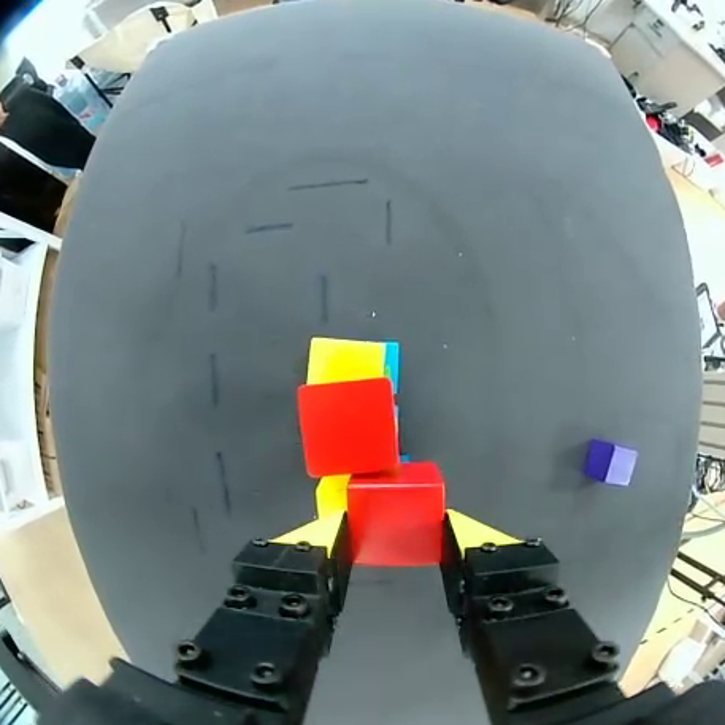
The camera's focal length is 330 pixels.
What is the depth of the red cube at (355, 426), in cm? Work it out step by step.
Physical span ≈ 2.9 cm
Opposite edges: (302, 432), (395, 423)
Span in the image = √((395 - 302)² + (432 - 423)²) = 93 px
Depth = focal length × physical span / span in the image = 330 × 2.9 / 93 = 10.3 cm
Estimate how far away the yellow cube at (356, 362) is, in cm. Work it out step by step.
Physical span ≈ 3.0 cm
Opposite edges: (309, 359), (384, 364)
Span in the image = √((384 - 309)² + (364 - 359)²) = 75 px
Depth = focal length × physical span / span in the image = 330 × 3.0 / 75 = 13.2 cm
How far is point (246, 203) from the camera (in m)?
0.209
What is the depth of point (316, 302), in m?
0.216
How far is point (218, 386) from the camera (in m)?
0.213
